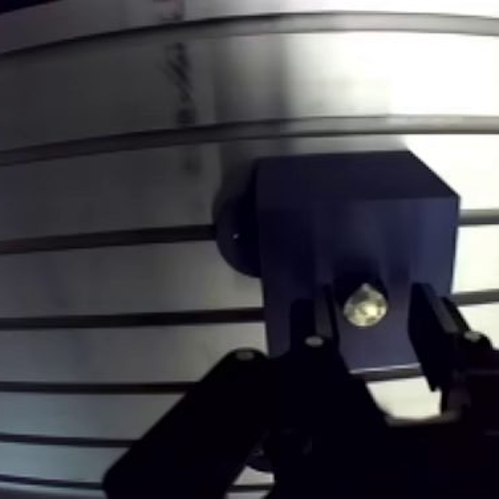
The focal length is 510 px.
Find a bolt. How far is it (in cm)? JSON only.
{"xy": [364, 305], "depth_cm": 18.2}
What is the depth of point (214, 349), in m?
0.286
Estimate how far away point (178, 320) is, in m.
0.280
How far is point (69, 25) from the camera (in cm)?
20.6
